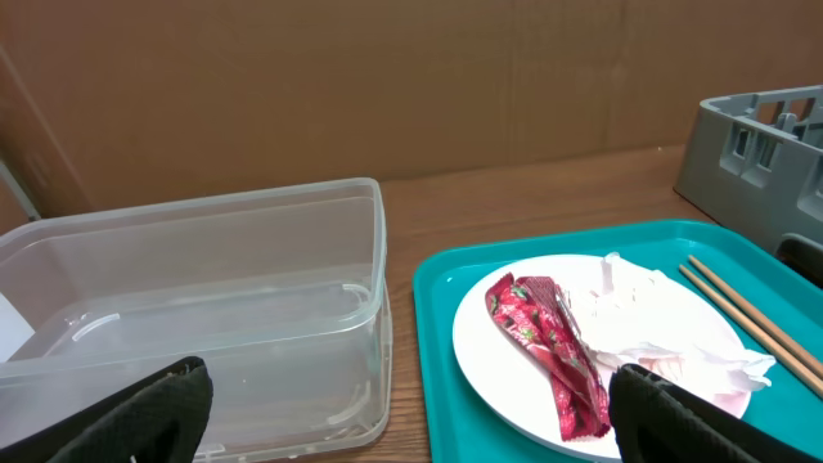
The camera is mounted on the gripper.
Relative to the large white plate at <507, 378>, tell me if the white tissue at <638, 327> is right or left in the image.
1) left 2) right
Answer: 2
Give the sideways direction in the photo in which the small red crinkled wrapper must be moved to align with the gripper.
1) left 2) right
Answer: 1
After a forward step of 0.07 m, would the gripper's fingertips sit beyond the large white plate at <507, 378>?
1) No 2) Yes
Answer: 1
